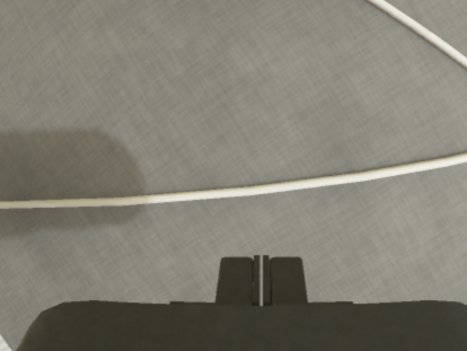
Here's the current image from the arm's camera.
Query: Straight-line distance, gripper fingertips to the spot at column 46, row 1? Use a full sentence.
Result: The Euclidean distance from the gripper fingertips to the spot at column 46, row 1 is 0.229 m.
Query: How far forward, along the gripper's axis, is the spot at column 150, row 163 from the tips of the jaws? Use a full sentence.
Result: Along the gripper's pointing direction, the spot at column 150, row 163 lies ahead of the fingertips by 0.113 m.
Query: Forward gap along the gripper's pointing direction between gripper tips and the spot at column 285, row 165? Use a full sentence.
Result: The axial distance from the jaws to the spot at column 285, row 165 is 0.104 m.
